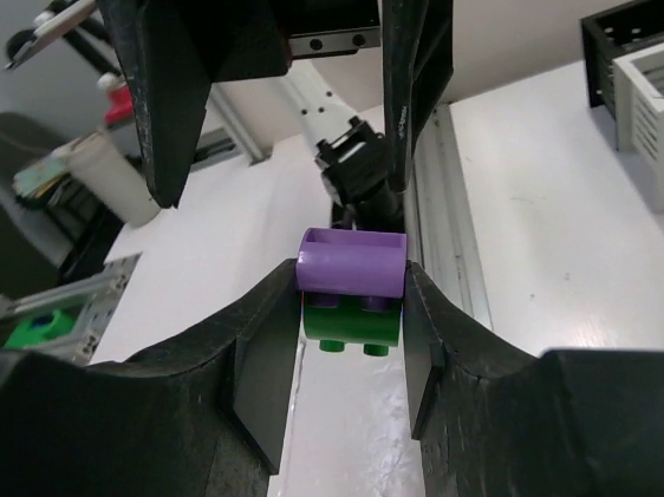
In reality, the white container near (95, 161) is 78 mm wide.
